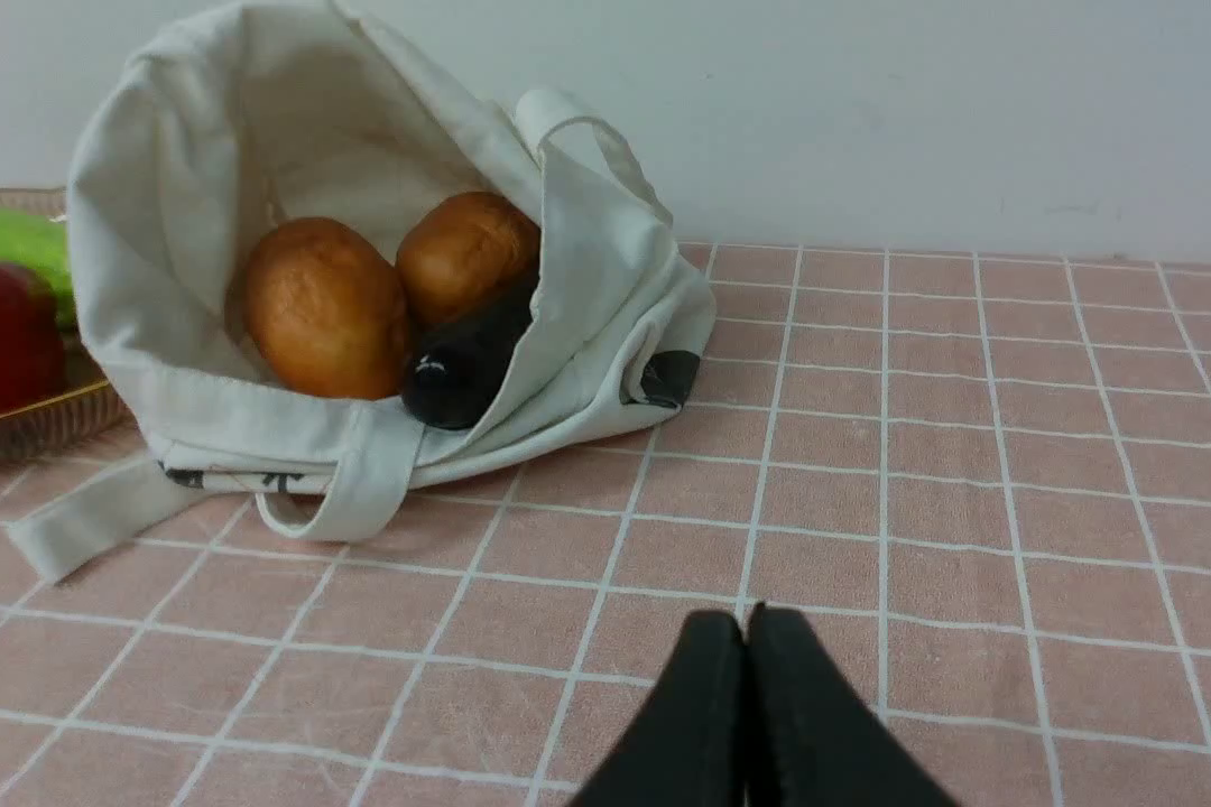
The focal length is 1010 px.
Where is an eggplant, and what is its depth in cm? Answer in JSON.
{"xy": [459, 365], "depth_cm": 38.2}
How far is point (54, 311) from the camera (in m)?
0.42
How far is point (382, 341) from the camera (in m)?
0.41
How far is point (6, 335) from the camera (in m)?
0.40
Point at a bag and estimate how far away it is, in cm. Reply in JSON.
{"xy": [279, 116], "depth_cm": 40.3}
